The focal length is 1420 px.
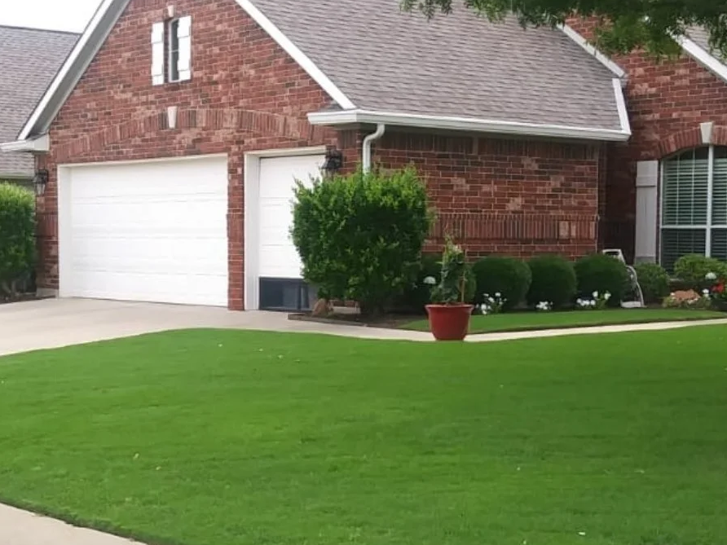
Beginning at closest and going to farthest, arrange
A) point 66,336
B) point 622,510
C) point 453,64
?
point 622,510 → point 66,336 → point 453,64

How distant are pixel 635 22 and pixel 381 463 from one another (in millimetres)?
5906

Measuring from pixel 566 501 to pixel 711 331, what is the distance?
9834 mm

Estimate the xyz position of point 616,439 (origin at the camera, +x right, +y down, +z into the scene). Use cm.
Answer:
(172, 114, 987)

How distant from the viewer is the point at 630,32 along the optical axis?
1381 centimetres

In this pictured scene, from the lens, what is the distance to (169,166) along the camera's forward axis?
23175 mm

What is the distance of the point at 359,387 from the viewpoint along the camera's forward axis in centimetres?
1248

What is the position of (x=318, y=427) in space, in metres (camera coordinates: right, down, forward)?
(-0.34, 1.16, 10.62)

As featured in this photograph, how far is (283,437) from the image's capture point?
404 inches

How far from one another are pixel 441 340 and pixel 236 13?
7.39 meters

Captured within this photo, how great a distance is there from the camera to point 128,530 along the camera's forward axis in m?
8.09

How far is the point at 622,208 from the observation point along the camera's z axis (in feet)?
80.3

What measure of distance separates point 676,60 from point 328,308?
7724mm

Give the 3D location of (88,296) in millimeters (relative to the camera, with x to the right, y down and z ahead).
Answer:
(-4918, 421, 25057)

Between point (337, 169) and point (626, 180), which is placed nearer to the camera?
point (337, 169)

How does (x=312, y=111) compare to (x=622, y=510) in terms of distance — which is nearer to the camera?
(x=622, y=510)

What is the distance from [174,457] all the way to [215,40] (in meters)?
13.2

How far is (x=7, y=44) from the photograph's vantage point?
3712 cm

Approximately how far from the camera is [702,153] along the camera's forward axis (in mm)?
23487

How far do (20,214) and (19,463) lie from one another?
16.0 m

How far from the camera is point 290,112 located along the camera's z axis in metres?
20.7

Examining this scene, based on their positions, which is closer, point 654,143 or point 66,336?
point 66,336

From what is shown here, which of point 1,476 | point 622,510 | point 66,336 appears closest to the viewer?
point 622,510
